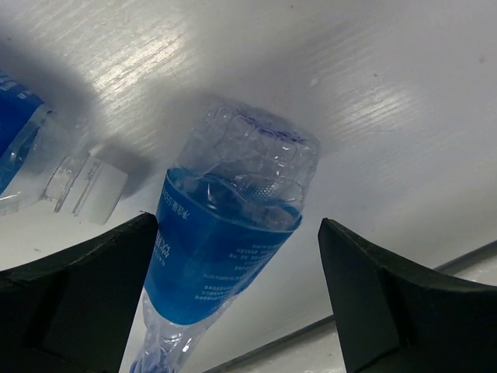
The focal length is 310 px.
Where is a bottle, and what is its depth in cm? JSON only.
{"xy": [220, 237], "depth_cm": 13.6}
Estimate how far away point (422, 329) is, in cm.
6.2
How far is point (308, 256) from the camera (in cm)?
21.3
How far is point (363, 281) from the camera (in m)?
0.093
